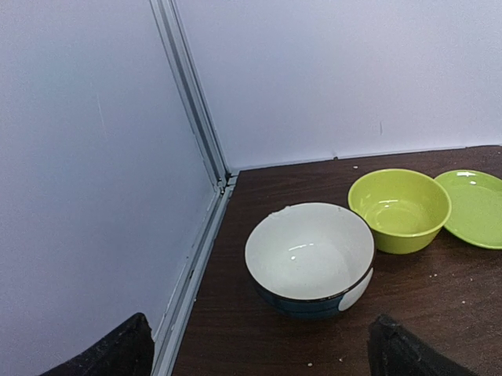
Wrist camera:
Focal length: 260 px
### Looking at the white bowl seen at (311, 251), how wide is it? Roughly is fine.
106 mm

